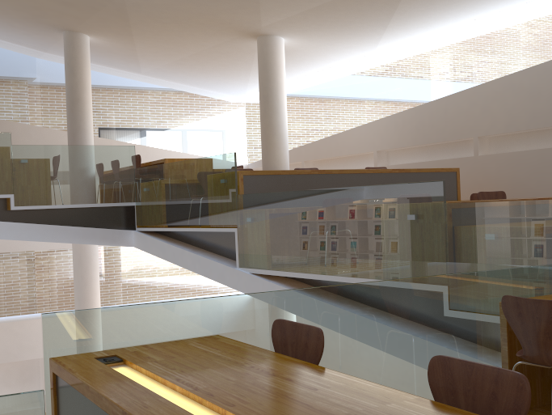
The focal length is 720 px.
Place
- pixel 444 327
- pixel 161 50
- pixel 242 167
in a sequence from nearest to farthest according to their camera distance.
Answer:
pixel 444 327 < pixel 242 167 < pixel 161 50

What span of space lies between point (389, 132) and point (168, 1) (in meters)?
4.05

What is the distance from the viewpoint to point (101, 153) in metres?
9.42

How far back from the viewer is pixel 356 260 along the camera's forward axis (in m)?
6.05

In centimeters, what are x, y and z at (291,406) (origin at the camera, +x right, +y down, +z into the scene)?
(4, 57, 205)

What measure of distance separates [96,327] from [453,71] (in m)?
8.46

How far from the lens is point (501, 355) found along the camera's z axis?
3945 millimetres

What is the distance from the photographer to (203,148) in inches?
604

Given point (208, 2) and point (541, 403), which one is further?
point (208, 2)

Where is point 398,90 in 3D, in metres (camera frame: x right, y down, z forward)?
(1.96, -1.87, 11.47)

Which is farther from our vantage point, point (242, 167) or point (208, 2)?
point (242, 167)

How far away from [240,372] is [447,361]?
2.35 ft

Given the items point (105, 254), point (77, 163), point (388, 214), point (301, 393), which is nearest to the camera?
point (301, 393)

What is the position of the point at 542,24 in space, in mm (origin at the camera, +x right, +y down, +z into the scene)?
(3350, -2295, 9087)

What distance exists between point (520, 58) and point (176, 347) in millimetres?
7763

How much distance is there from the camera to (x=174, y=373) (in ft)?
8.25

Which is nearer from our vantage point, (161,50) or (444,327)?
(444,327)

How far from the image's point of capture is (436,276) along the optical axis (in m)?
3.85

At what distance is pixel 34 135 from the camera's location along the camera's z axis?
524 inches

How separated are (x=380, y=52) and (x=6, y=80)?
273 inches

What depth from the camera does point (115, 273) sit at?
14.3m

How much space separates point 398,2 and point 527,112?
7.07 feet

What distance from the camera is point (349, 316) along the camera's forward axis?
361 cm
